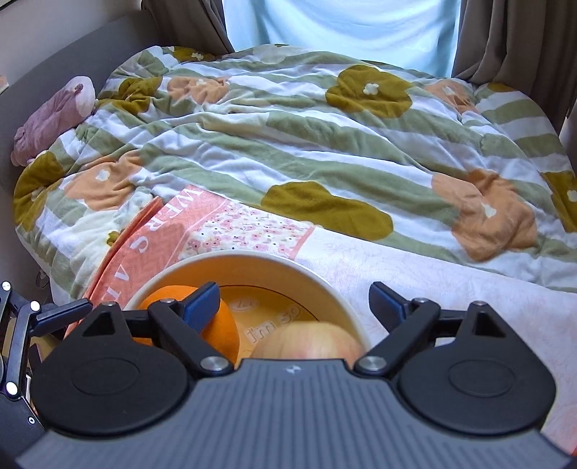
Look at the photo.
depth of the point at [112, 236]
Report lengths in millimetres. 524 mm.
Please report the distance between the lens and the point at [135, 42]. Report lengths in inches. 37.4 in.
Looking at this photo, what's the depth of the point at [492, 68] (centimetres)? 66.6 cm.
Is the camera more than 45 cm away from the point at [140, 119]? Yes.
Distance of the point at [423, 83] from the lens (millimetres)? 810 mm.
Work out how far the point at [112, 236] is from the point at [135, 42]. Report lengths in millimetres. 1097 mm.
